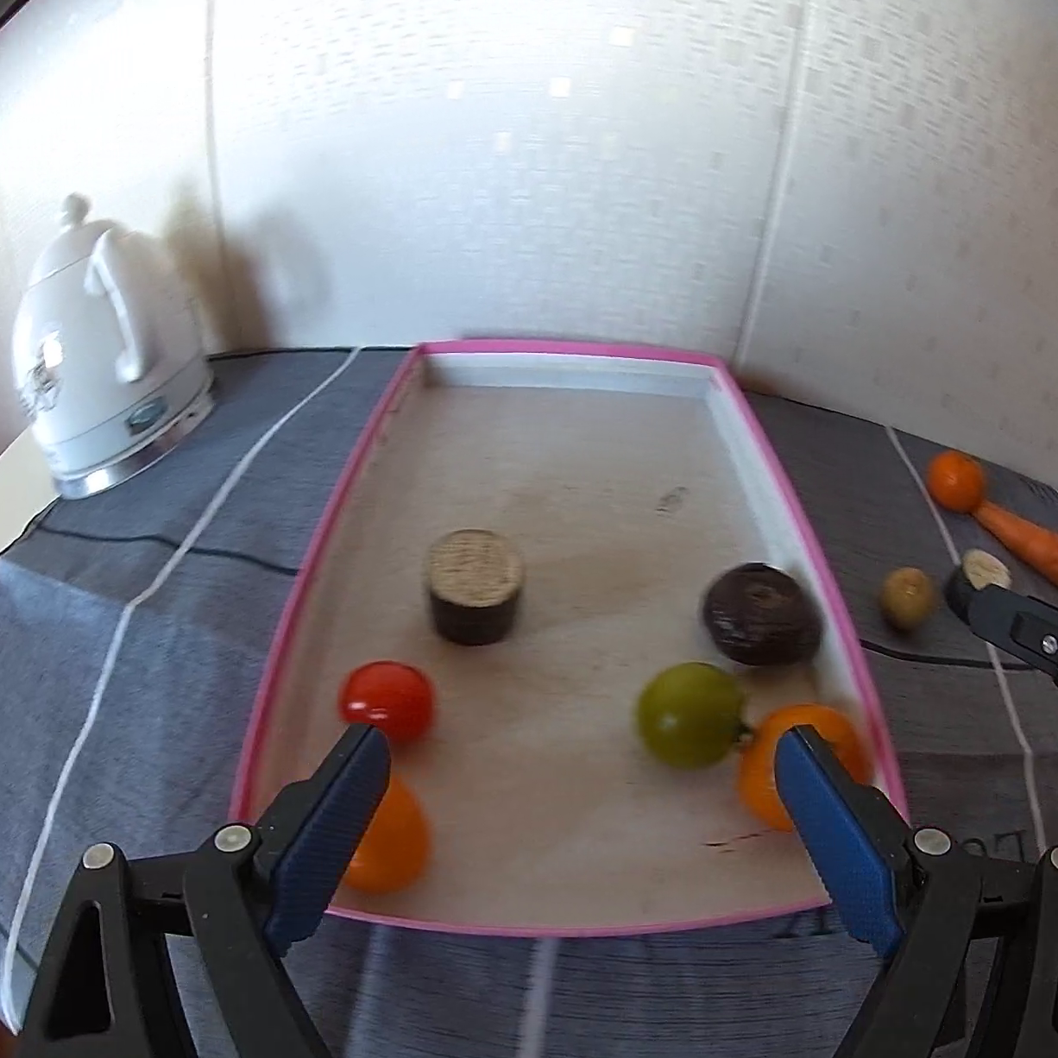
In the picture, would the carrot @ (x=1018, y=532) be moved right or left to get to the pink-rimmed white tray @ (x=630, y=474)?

left

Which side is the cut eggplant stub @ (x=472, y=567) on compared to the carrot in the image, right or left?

left

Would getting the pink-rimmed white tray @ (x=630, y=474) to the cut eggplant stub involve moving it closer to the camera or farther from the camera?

closer

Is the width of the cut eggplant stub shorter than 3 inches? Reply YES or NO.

YES

